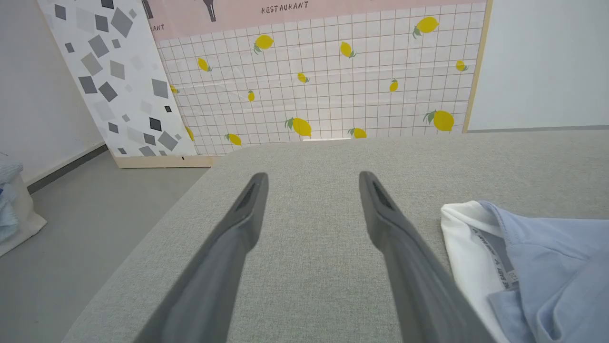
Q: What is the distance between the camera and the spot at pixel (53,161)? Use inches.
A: About 50.9 in
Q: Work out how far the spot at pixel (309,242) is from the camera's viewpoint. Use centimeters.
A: About 27.0 cm
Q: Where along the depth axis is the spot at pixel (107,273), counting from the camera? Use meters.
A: About 0.736 m
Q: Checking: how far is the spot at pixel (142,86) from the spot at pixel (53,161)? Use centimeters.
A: About 87.4 cm
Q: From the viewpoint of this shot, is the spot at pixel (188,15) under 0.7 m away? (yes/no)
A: No
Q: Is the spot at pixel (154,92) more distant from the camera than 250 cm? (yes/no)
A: No
